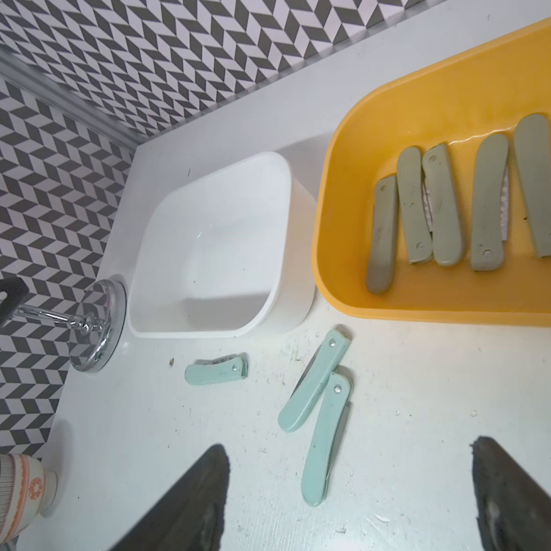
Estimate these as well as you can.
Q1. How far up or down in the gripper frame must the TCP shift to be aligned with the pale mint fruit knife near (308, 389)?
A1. 11.3cm down

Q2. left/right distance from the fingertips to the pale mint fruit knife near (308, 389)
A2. 1.2cm left

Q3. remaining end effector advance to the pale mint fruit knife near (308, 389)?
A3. 13.7cm

